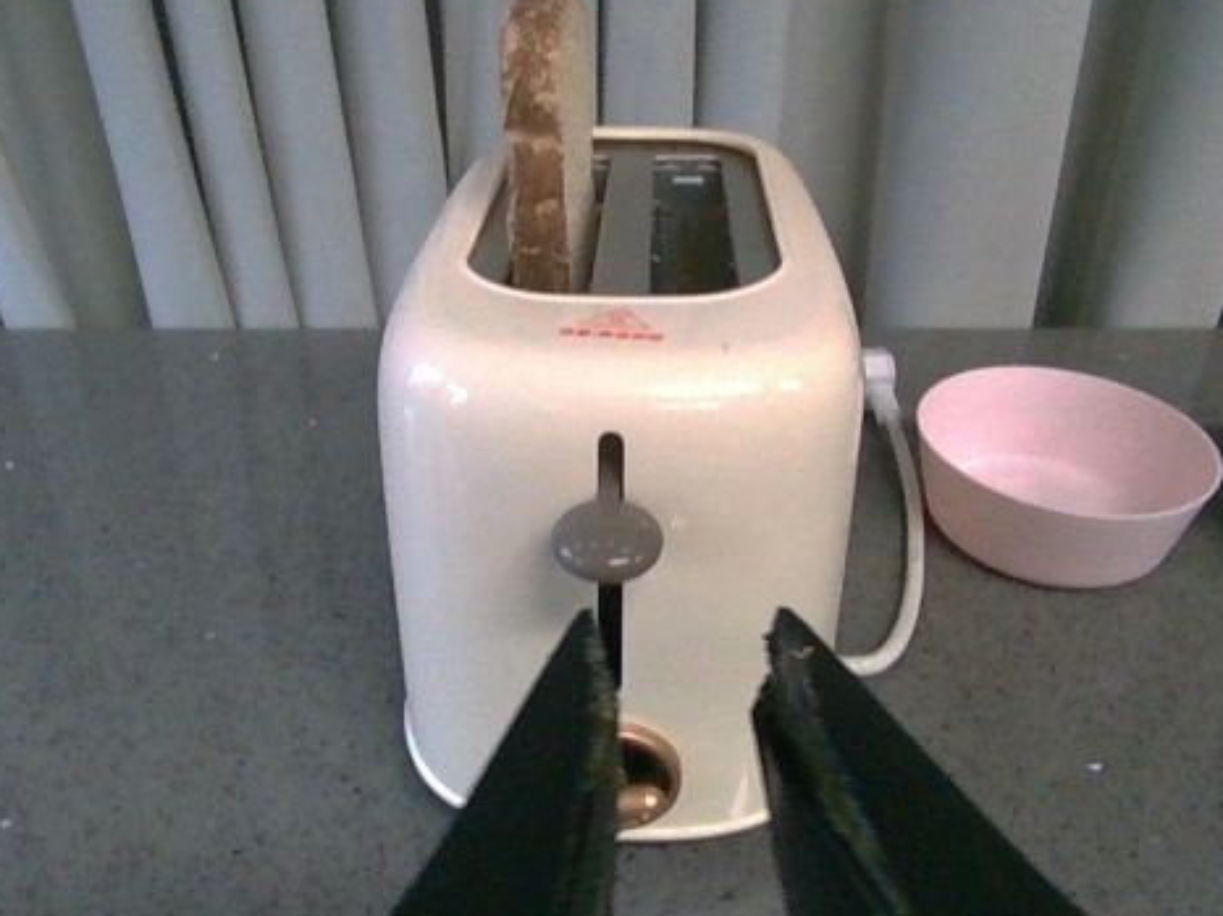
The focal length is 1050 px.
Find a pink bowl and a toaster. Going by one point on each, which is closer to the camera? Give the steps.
Pink bowl: at (1064, 478), depth ≈ 46.7 cm
Toaster: at (628, 447), depth ≈ 23.5 cm
Compare the depths: 23.5 < 46.7
Closer: toaster
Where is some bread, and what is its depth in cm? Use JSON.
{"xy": [547, 35], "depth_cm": 29.2}
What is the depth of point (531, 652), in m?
0.264
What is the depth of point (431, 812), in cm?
31.8
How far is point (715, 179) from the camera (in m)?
0.380
